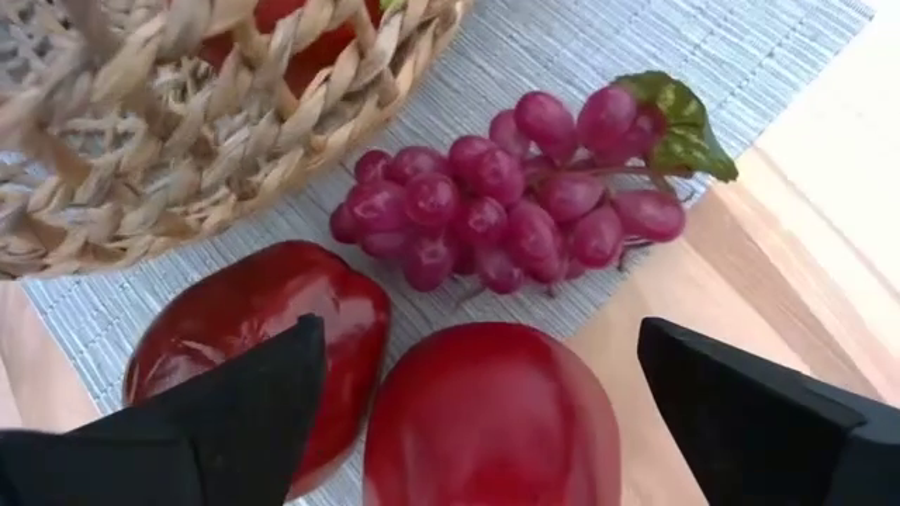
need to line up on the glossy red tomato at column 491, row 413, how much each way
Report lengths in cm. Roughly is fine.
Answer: Shift it 0 centimetres right and 2 centimetres down.
